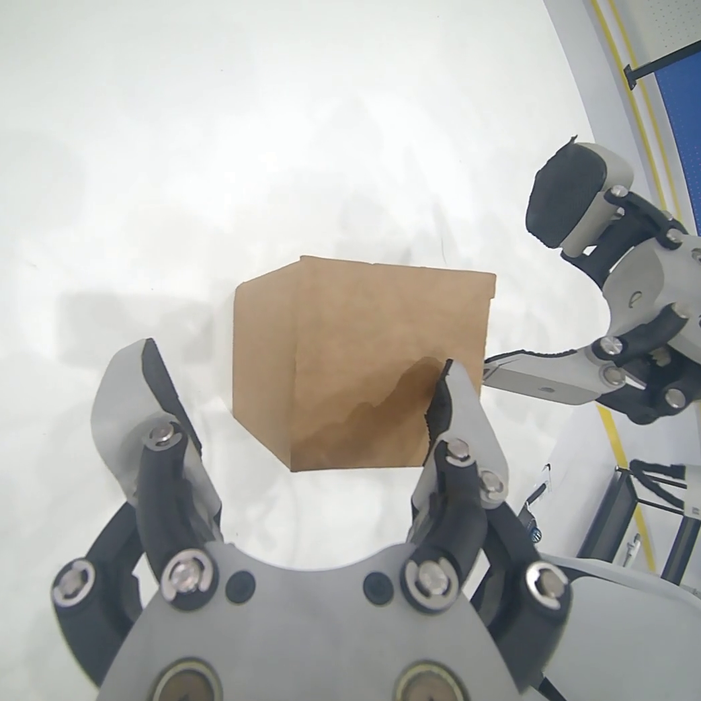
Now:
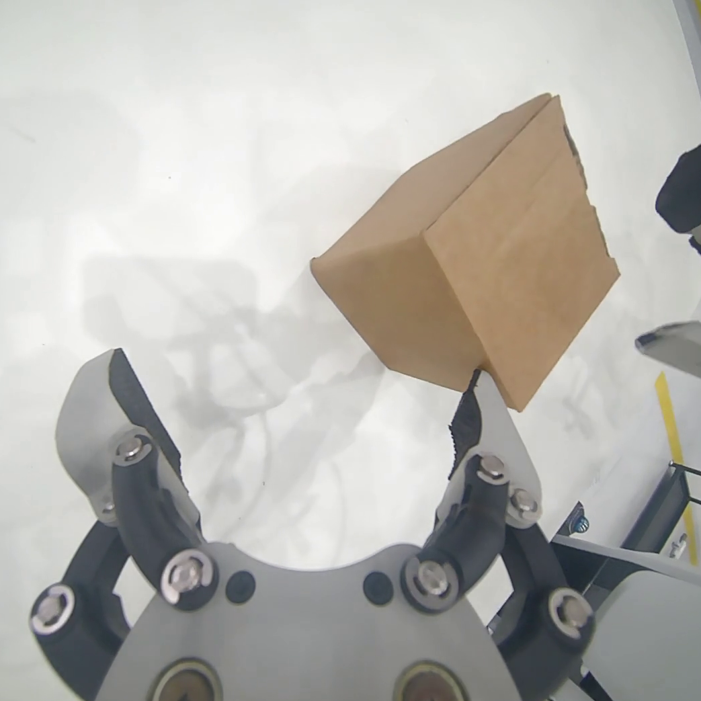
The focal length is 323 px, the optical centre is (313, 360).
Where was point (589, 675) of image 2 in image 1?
[545, 680]
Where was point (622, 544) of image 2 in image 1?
[578, 552]
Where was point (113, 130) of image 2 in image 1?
[105, 250]
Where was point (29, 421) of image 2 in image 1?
[30, 503]
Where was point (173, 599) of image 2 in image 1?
on the gripper
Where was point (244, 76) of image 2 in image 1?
[214, 199]
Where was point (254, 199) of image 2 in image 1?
[225, 298]
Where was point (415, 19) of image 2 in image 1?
[353, 139]
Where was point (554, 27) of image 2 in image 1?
[470, 129]
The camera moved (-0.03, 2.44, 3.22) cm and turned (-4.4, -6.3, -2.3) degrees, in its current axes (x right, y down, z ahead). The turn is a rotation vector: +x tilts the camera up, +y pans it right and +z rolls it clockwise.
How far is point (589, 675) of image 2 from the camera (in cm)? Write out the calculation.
In image 1: (545, 680)
Lens distortion: too large to triangulate
Estimated depth ≈ 33.3 cm
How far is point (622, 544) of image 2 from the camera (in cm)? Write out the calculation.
In image 1: (578, 552)
Lens distortion: too large to triangulate
Estimated depth ≈ 161.6 cm
